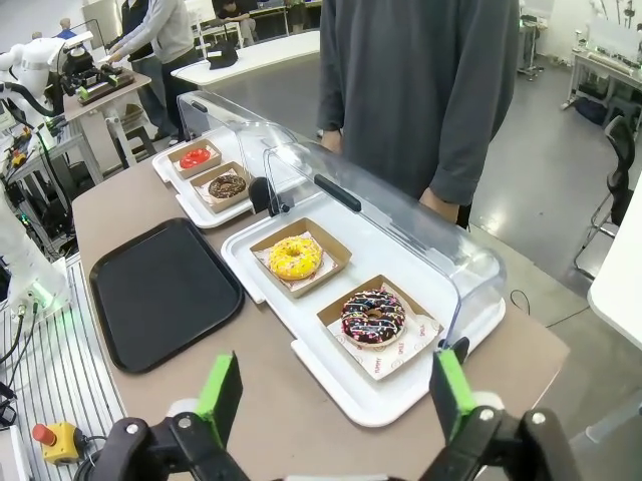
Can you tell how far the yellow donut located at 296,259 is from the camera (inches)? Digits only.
24.0

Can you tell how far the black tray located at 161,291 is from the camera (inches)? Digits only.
25.1

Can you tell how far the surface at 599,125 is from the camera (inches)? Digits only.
108.8

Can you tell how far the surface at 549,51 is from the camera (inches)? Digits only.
156.8

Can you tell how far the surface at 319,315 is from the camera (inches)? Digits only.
21.0

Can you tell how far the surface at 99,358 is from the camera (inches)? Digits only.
27.1

